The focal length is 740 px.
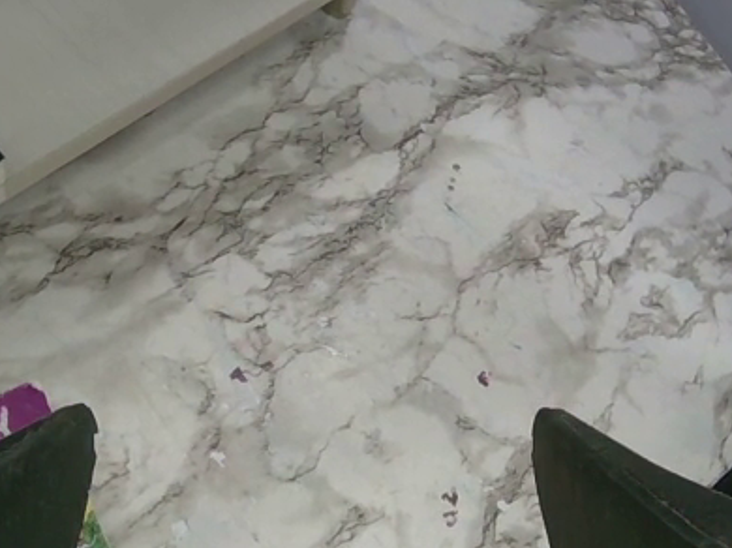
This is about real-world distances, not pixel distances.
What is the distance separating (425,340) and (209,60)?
0.200 meters

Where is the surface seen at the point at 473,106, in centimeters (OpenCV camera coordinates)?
(8.0, -12.4, 55.8)

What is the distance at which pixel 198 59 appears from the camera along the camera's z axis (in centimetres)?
38.9

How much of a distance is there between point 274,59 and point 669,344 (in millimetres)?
339

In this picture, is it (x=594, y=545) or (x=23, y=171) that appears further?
(x=23, y=171)

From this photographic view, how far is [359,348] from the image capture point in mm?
425

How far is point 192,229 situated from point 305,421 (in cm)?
12.6

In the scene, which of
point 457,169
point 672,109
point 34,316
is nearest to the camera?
point 34,316

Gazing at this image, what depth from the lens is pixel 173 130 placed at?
44.4 cm

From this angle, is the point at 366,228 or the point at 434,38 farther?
the point at 434,38

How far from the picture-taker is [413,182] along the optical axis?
1.638ft

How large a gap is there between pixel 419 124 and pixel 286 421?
243mm

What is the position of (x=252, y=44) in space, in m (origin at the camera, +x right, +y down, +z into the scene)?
(-0.064, -0.129, 0.424)

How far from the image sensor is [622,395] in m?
0.489

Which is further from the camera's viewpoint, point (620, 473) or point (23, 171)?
point (23, 171)

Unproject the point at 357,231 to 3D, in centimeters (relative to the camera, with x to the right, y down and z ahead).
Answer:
(-0.6, -2.6, 46.3)

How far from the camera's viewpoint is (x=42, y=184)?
1.292 ft

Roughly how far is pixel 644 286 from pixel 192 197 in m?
0.330

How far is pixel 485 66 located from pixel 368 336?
0.264 m

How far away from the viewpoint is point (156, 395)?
0.366 meters

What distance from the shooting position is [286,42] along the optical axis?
512 mm

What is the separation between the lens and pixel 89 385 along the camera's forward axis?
355 millimetres

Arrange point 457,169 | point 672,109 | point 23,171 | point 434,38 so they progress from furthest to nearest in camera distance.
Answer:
point 672,109, point 434,38, point 457,169, point 23,171
